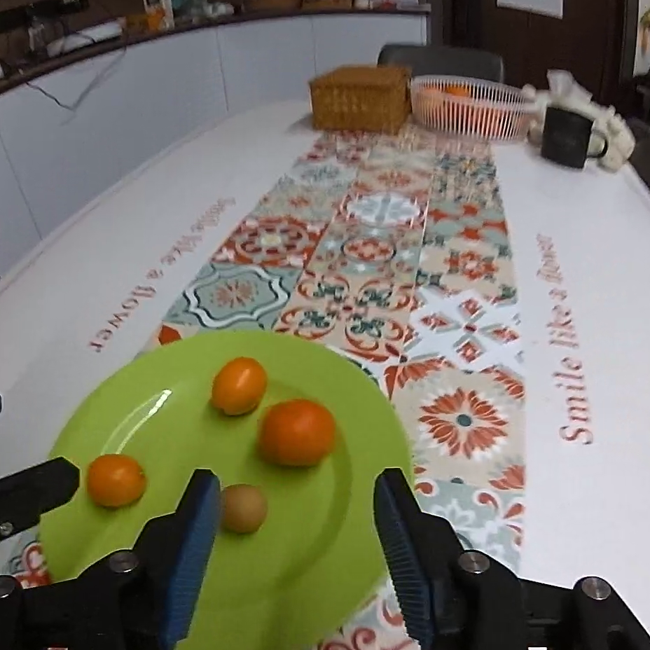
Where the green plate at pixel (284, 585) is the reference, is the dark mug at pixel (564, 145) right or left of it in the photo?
Right.
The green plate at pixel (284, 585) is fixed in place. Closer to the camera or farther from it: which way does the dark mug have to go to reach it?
Closer.
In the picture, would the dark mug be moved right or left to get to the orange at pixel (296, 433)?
Left.
